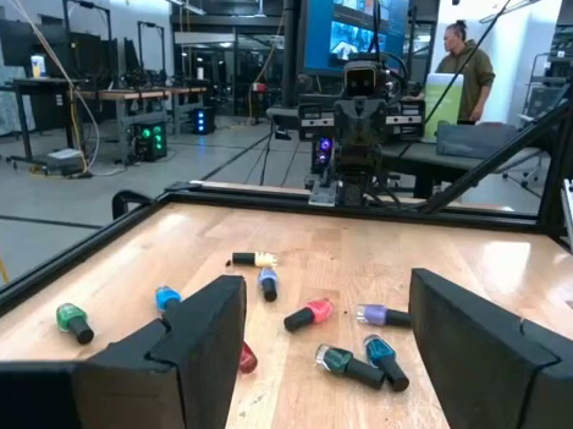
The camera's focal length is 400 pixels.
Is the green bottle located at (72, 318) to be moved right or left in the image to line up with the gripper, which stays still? right
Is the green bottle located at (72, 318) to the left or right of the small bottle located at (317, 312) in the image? left
